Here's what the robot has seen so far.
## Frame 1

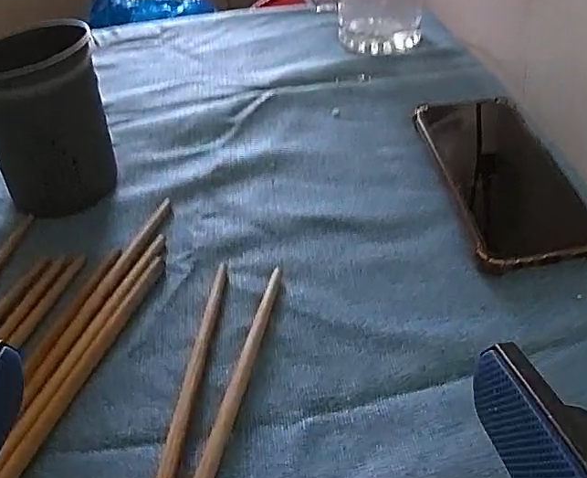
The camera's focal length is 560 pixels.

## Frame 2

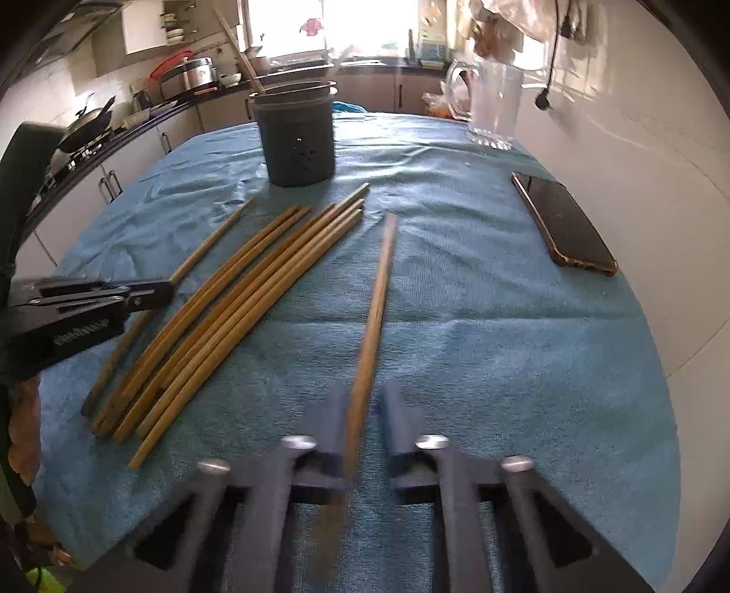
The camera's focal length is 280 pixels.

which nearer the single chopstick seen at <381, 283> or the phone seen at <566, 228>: the single chopstick
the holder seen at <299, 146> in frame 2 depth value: 22.4 cm
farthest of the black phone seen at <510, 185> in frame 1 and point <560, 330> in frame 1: the black phone seen at <510, 185> in frame 1
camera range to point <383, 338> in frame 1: 25.4 cm
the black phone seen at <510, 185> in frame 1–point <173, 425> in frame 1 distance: 23.2 cm
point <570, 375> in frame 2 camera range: 13.0 cm
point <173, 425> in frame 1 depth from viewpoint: 21.8 cm
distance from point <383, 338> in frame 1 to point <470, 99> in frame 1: 24.3 cm
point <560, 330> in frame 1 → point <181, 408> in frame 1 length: 17.8 cm
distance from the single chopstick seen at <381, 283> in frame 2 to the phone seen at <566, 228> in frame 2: 19.9 cm
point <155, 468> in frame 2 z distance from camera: 10.3 cm
